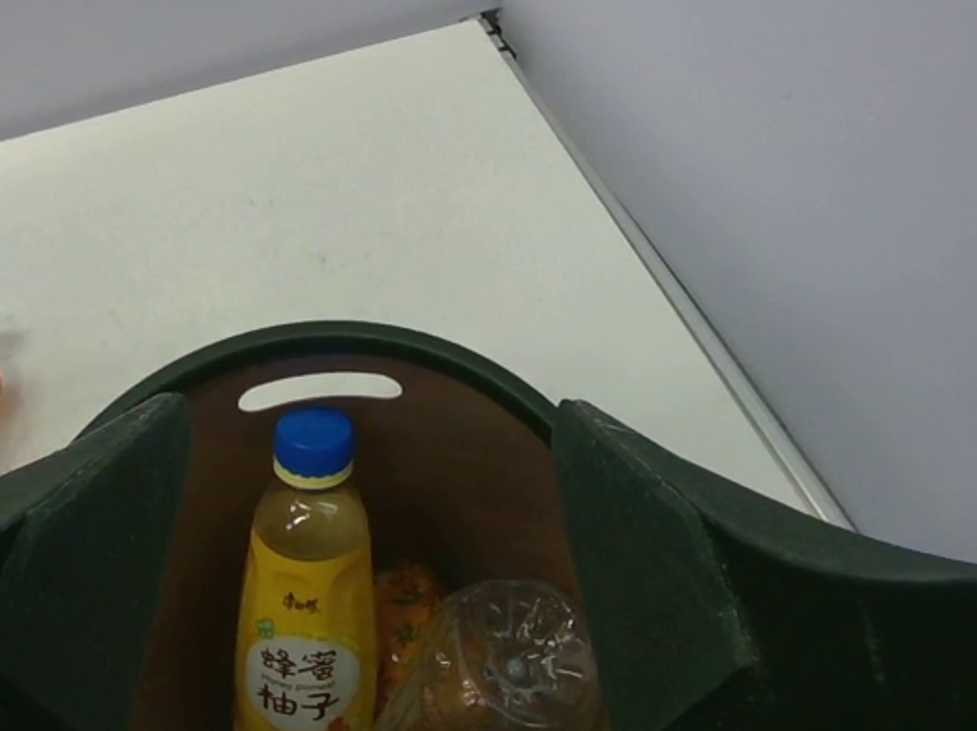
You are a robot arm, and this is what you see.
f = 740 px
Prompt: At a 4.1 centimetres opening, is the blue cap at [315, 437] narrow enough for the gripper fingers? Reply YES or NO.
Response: YES

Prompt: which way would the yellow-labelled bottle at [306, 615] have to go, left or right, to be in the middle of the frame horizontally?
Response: right

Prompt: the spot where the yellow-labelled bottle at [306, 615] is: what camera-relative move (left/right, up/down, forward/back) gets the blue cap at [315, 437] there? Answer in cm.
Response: 0.5 to the left / 7.2 down / 1.2 forward

